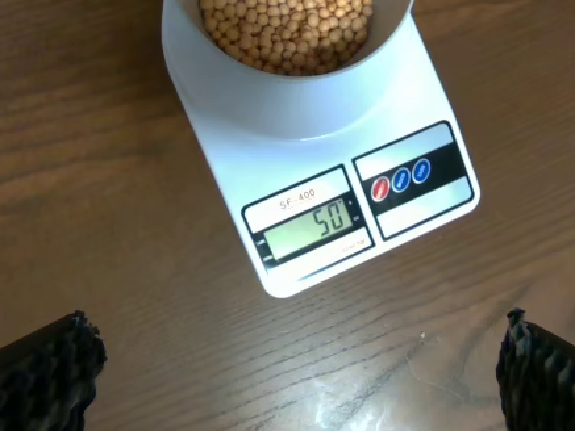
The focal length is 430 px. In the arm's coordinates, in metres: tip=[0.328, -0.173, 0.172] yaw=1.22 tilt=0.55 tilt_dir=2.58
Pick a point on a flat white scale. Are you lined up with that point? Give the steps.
Flat white scale: at (229, 142)
Going straight down, the gripper lands at: (264, 274)
Gap right in the image ≈ -0.022 m
Gap up in the image ≈ 0.076 m
Image right, in the arm's axes = (cos(yaw), sin(yaw)) = (cos(1.22), sin(1.22)) = (0.344, 0.939)
Image up, in the arm's axes = (-sin(yaw), cos(yaw)) = (-0.939, 0.344)
Move = gap right · image right + gap up · image up = -0.022 · (0.344, 0.939) + 0.076 · (-0.939, 0.344) = (-0.079, 0.005) m
Goal = tip + move = (0.328, -0.173) + (-0.079, 0.005) = (0.249, -0.168) m
Distance to move = √((-0.079)² + 0.005²) = 0.079 m
Lined up (within 0.02 m)? 0.079 ≥ 0.02, so no
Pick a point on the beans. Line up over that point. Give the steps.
Beans: at (288, 17)
Going straight down, the gripper lands at: (264, 274)
Gap right in the image ≈ 0.008 m
Gap up in the image ≈ 0.138 m
Image right, in the arm's axes = (cos(yaw), sin(yaw)) = (cos(1.22), sin(1.22)) = (0.344, 0.939)
Image up, in the arm's axes = (-sin(yaw), cos(yaw)) = (-0.939, 0.344)
Move = gap right · image right + gap up · image up = 0.008 · (0.344, 0.939) + 0.138 · (-0.939, 0.344) = (-0.127, 0.055) m
Goal = tip + move = (0.328, -0.173) + (-0.127, 0.055) = (0.201, -0.118) m
Distance to move = √((-0.127)² + 0.055²) = 0.138 m
Lined up to begin with (within 0.02 m)? 0.138 ≥ 0.02, so no
